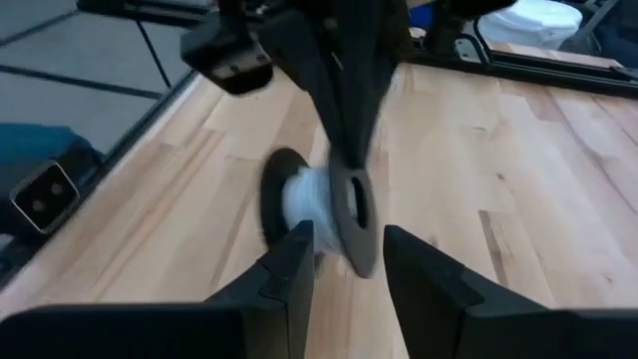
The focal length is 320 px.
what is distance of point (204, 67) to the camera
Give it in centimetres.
About 19.9 cm from the camera.
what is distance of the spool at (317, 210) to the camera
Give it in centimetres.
About 13.9 cm from the camera.
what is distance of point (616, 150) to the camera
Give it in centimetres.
About 42.9 cm from the camera.
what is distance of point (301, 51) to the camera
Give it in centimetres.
About 15.8 cm from the camera.
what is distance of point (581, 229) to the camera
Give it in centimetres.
About 31.9 cm from the camera.
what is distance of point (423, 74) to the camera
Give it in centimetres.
About 53.1 cm from the camera.
